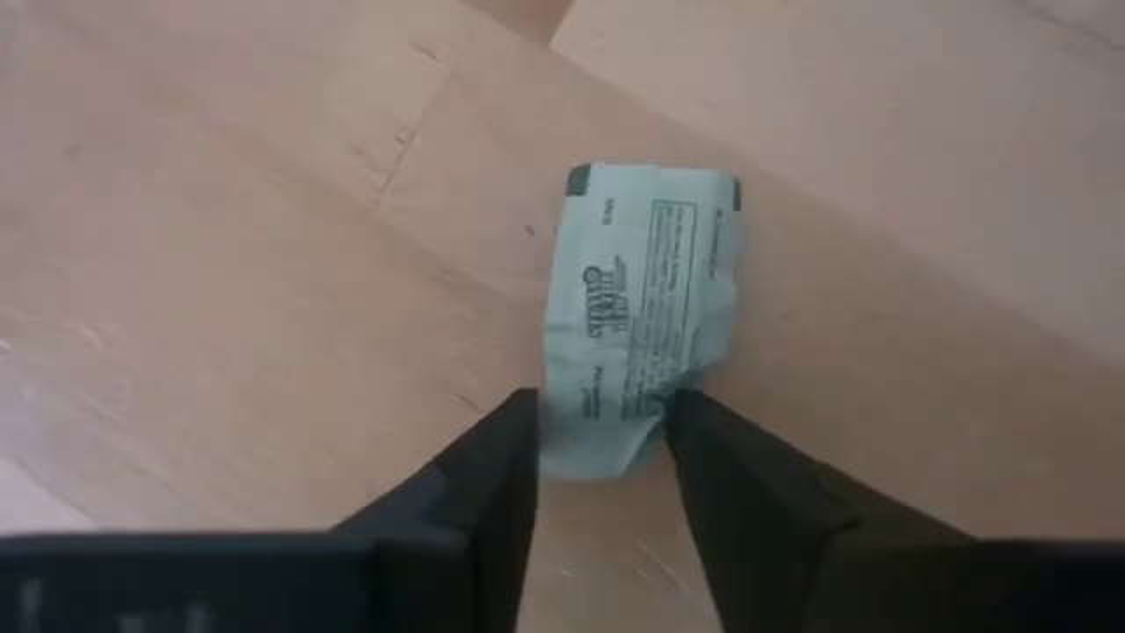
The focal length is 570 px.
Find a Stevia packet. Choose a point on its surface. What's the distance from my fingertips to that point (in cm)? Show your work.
Where the fingertips would meet: pixel (617, 414), depth: about 10.9 cm
Stevia packet: pixel (642, 299), depth: about 9.5 cm
Ahead = object depth - fingertip depth = 9.5 - 10.9 = -1.4 cm
Right of the fingertips: about 0.3 cm
Down from the fingertips: about -2.1 cm
Distance = sqrt(ahead^2 + right^2 + down^2) = sqrt((-1.4)^2 + 0.3^2 + (-2.1)^2) = 2.5 cm
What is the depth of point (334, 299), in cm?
12.1
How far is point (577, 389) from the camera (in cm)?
9.8
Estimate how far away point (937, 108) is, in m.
0.099
